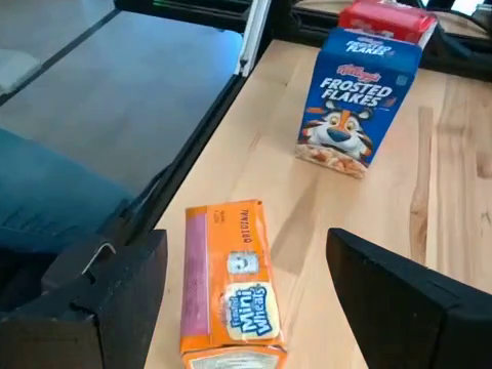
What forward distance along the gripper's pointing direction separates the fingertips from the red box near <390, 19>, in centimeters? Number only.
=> 22
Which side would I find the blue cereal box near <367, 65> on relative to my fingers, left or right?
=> right
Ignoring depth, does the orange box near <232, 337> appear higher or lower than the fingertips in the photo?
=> lower
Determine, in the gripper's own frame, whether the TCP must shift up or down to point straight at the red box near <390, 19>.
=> up
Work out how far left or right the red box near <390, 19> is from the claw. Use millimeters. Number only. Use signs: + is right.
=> 138
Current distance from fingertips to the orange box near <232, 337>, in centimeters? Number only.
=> 5
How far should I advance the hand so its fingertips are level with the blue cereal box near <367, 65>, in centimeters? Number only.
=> 17
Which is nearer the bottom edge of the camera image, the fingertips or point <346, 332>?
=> point <346, 332>
